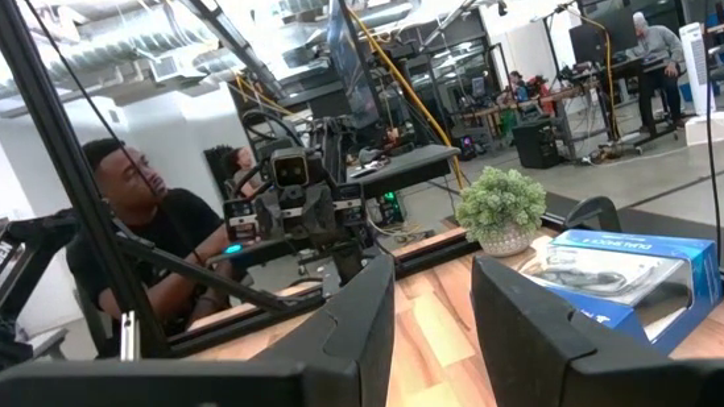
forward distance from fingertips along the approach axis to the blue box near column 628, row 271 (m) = 0.27
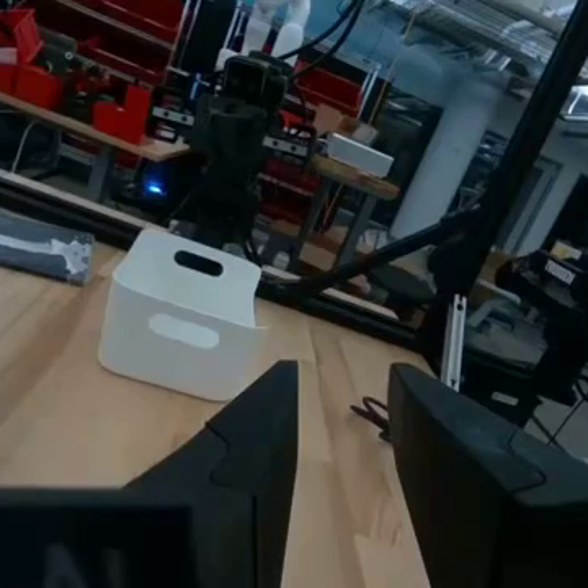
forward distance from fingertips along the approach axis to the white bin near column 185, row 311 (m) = 0.30
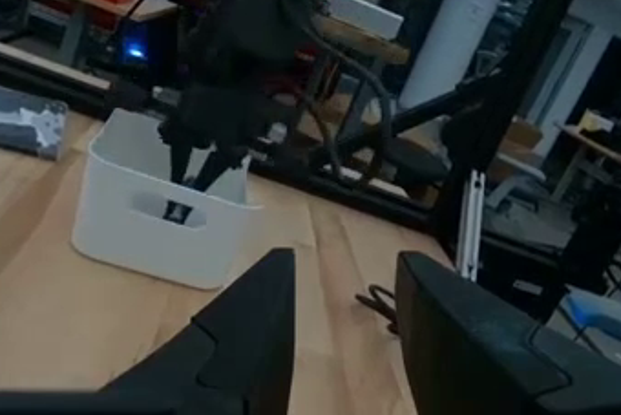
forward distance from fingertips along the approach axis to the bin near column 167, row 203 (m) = 0.32
